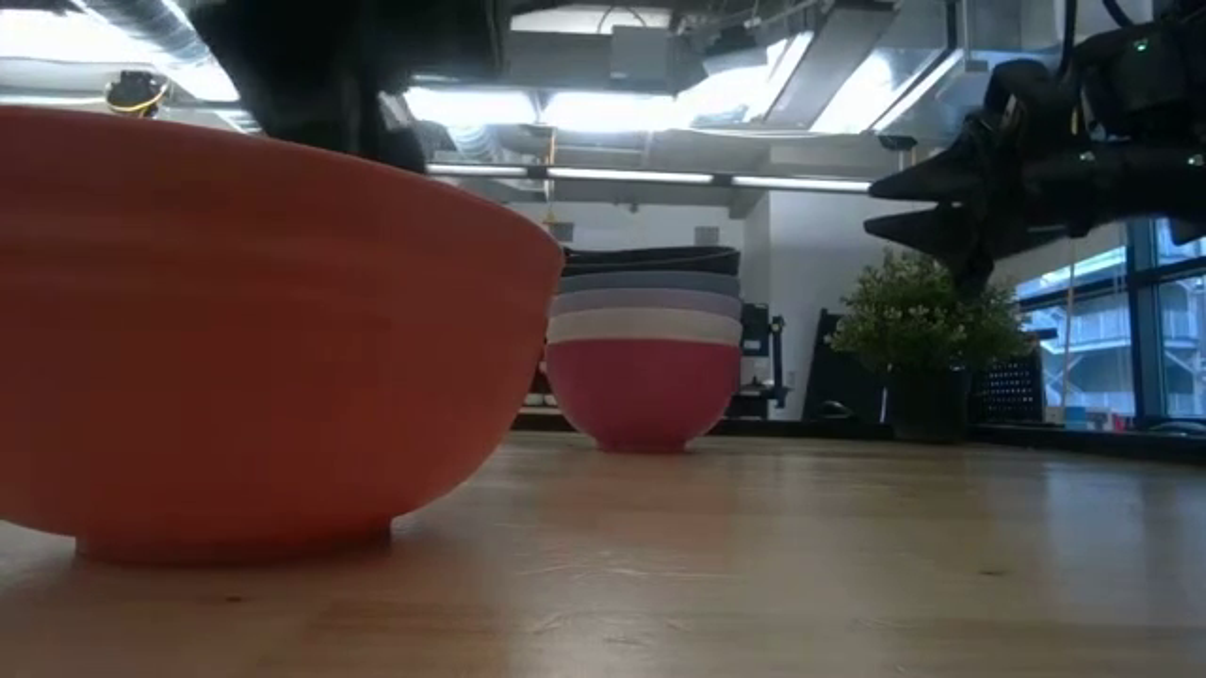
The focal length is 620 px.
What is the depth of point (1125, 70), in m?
0.420
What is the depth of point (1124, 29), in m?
0.423
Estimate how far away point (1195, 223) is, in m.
0.412
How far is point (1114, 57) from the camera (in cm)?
42.5
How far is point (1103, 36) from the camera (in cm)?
43.1
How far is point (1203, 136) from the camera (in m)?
0.423
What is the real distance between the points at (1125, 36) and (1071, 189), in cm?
11.4
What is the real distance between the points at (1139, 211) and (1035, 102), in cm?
13.3
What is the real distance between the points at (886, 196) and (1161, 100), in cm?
17.9
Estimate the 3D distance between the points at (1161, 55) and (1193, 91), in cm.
3.2
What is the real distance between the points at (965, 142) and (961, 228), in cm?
7.1
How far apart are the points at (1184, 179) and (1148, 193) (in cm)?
2.0
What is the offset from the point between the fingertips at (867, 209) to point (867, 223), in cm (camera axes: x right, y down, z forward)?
0.6, 0.7, 1.4
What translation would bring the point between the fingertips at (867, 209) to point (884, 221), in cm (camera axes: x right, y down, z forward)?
1.8, 0.6, 1.1
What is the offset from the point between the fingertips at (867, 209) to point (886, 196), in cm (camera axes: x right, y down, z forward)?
0.4, -0.5, -2.3
